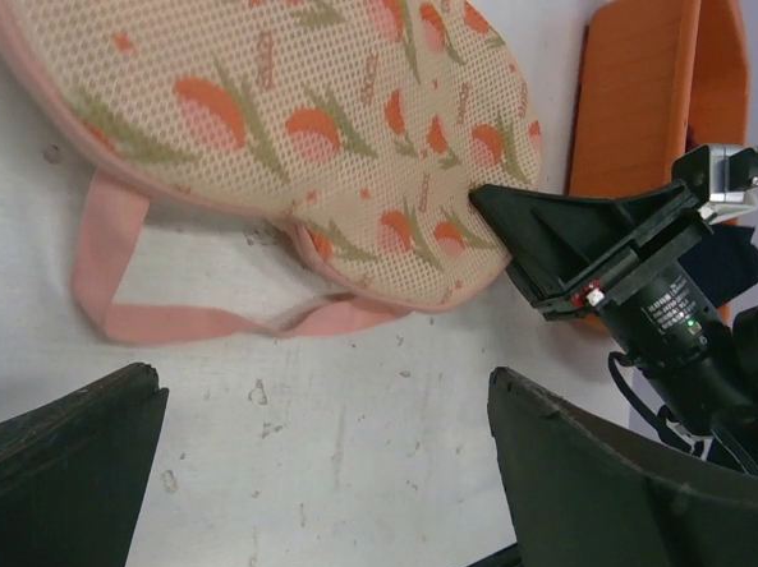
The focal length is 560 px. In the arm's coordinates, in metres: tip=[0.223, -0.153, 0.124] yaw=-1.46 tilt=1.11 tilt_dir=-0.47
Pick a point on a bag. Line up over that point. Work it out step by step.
Bag: at (318, 115)
Going straight down, the gripper lands at: (123, 344)
Gap right in the picture ~ 0.053 m
Gap up in the picture ~ 0.094 m
Picture right, in the arm's axes = (cos(yaw), sin(yaw)) = (cos(-1.46), sin(-1.46)) = (0.111, -0.994)
Picture up, in the arm's axes = (-sin(yaw), cos(yaw)) = (0.994, 0.111)
Move = gap right * picture right + gap up * picture up = 0.053 * (0.111, -0.994) + 0.094 * (0.994, 0.111) = (0.099, -0.042) m
Goal = tip + move = (0.223, -0.153) + (0.099, -0.042) = (0.322, -0.195) m
Distance to move = sqrt(0.099**2 + (-0.042)**2) = 0.108 m
Lined up to begin with (within 0.02 m)? 0.108 >= 0.02, so no
